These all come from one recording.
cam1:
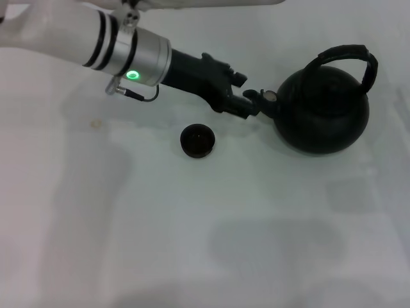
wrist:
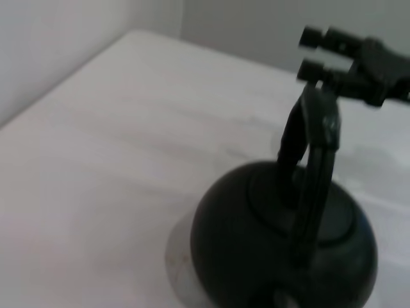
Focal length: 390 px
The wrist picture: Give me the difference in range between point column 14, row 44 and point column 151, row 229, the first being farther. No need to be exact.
10 cm
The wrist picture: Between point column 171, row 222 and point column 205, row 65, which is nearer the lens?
Point column 171, row 222
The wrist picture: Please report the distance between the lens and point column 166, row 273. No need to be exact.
30 cm
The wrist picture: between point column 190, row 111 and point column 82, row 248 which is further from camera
Point column 190, row 111
